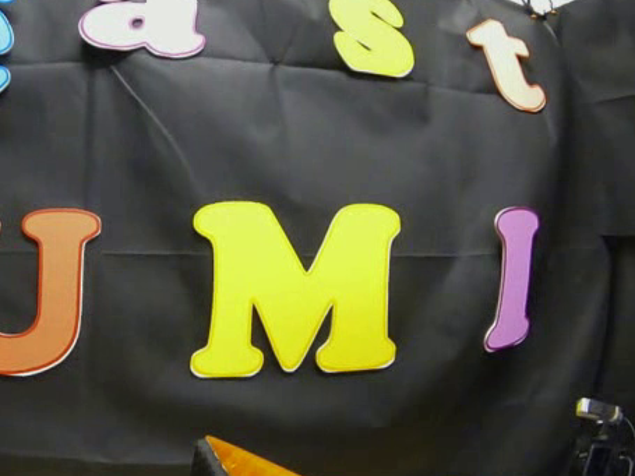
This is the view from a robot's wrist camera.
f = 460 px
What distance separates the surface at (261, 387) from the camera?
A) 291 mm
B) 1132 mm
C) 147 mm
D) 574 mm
D
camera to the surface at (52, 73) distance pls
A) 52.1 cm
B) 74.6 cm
A
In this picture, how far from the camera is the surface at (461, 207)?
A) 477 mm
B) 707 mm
B
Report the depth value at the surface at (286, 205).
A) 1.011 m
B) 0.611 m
B
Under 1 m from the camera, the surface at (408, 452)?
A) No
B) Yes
B
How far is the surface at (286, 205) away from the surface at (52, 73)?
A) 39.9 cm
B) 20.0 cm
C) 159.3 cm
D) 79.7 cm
A
